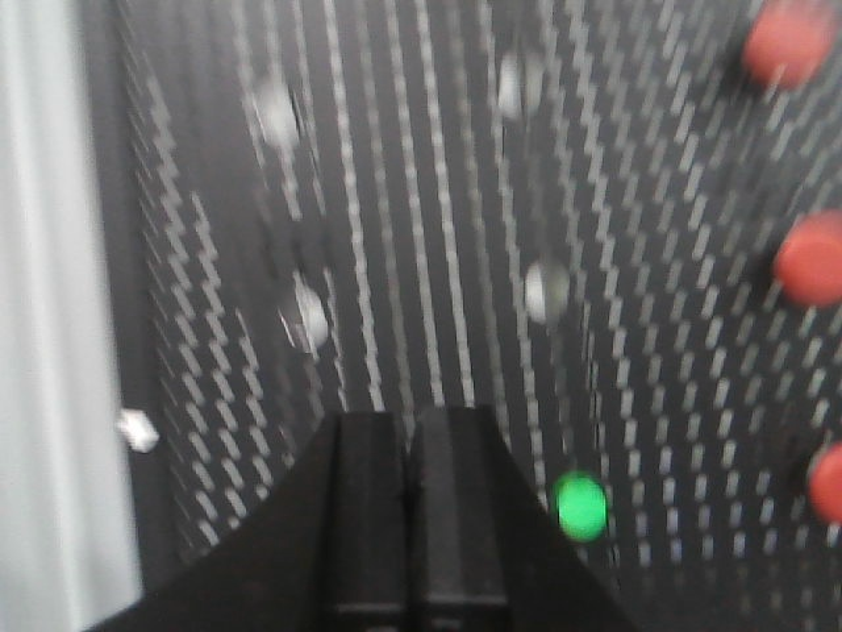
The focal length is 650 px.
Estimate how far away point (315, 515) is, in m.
0.08
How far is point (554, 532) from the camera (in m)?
0.08
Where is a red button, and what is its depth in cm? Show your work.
Location: (808, 262)
Edge pixels: (807, 216), (807, 306)
Size in the image = 306 - 216 = 90 px
Actual size ≈ 4.6 cm
Distance from the camera = focal length × actual size / size in the image = 650 × 4.6 / 90 = 33.2 cm
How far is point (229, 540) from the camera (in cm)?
7.5
